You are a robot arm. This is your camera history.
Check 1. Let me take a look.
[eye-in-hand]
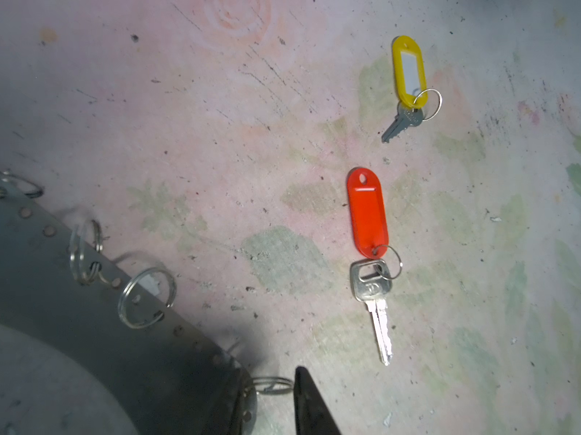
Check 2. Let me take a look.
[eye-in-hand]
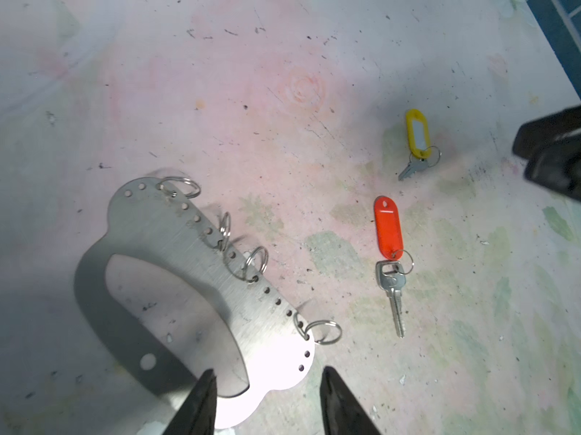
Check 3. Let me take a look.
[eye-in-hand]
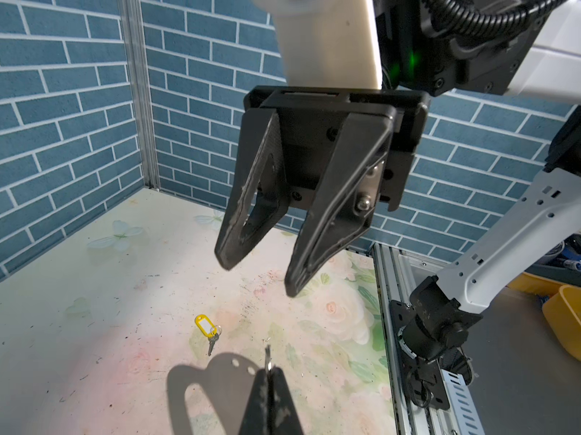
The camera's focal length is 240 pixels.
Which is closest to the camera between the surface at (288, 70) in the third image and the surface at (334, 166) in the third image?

The surface at (334, 166) in the third image

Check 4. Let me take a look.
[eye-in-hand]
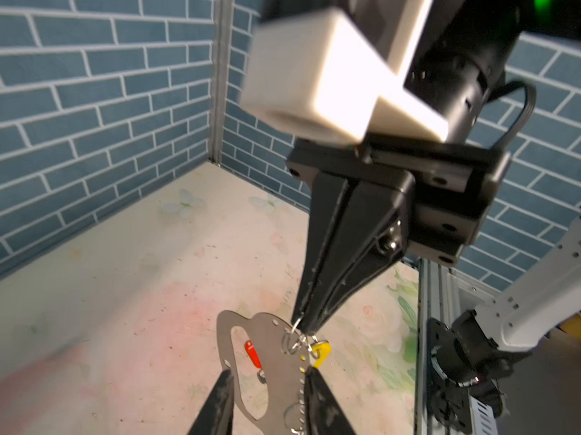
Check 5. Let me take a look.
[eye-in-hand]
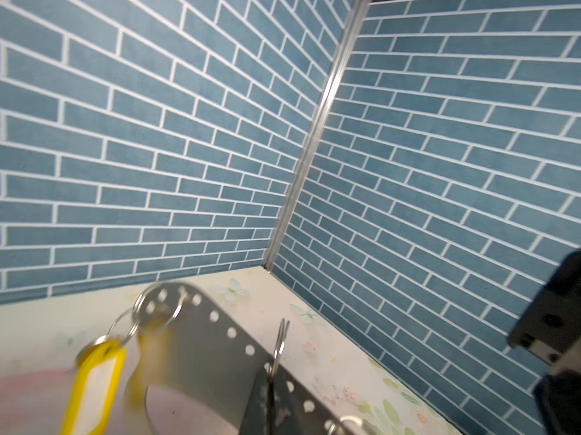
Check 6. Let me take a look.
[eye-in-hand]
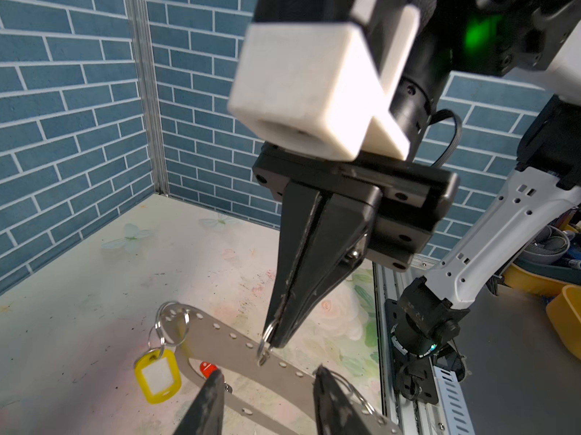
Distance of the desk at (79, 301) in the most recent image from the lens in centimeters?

42.9 cm

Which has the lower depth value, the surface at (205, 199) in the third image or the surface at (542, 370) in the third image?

The surface at (542, 370) in the third image

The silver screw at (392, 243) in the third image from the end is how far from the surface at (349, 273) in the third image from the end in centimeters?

2.7 cm

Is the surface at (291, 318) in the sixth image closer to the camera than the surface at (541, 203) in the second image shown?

Yes

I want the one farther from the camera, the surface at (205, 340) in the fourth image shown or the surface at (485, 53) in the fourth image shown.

The surface at (205, 340) in the fourth image shown

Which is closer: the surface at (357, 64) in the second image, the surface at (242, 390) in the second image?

The surface at (242, 390) in the second image

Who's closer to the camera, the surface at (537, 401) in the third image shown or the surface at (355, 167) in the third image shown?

The surface at (355, 167) in the third image shown

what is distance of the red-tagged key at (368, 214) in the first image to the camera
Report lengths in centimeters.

14.2 cm

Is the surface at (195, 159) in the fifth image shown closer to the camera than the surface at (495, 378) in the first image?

No

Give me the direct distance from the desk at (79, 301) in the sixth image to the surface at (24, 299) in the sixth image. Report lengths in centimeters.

9.9 cm

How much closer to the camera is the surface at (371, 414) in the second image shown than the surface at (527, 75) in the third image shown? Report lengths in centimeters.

3.7 cm

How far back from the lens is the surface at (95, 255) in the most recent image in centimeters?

52.6 cm

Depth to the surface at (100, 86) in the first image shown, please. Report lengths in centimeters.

10.2 cm

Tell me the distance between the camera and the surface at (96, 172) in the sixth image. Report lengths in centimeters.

58.6 cm

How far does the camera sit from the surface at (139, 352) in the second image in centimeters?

11.7 cm

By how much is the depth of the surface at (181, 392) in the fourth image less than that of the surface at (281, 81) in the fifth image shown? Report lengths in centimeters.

35.2 cm

